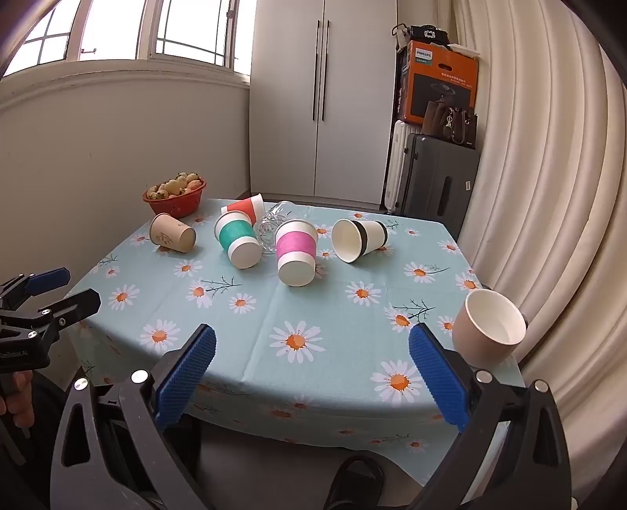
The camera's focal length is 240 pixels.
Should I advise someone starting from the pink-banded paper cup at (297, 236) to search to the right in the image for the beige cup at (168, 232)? No.
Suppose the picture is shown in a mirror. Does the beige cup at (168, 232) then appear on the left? No.
